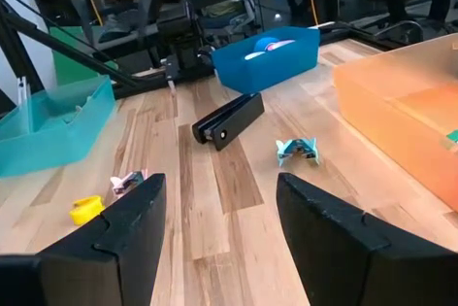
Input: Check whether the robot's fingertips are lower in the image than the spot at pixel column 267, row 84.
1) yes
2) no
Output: 1
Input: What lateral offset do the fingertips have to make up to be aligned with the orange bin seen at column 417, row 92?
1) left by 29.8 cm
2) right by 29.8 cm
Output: 2
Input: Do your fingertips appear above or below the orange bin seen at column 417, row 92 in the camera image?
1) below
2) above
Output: 1
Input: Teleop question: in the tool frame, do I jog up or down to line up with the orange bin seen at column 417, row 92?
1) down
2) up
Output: 1
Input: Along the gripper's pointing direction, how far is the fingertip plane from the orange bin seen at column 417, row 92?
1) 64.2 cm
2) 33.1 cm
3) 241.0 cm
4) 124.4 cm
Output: 2
